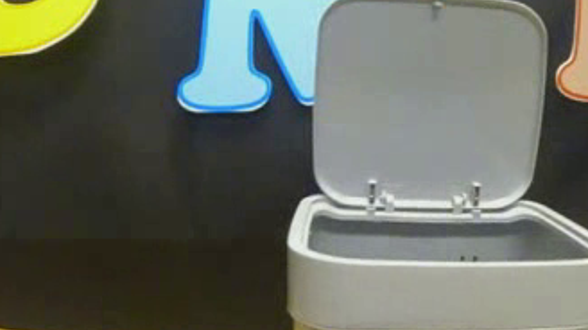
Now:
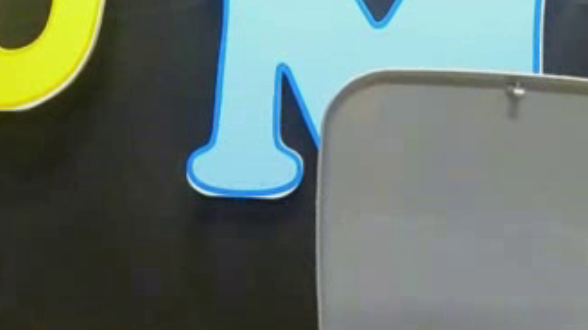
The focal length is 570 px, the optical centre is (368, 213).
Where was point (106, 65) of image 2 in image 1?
[104, 16]
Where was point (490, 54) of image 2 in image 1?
hidden
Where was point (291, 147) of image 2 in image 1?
[262, 72]
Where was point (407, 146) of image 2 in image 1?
[374, 43]
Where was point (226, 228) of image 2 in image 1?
[208, 141]
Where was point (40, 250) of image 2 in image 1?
[41, 174]
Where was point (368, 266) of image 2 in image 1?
[349, 123]
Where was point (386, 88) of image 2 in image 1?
[361, 9]
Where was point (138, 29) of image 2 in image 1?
out of view
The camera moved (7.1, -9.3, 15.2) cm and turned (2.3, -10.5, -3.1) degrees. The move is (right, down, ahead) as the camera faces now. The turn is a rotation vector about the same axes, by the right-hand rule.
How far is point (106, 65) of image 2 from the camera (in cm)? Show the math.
Match in image 1: (104, 16)
Lens distortion: too large to triangulate
Depth ~ 49.7 cm
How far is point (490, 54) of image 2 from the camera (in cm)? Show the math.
Match in image 1: hidden, so can't triangulate
Depth ~ 44.5 cm
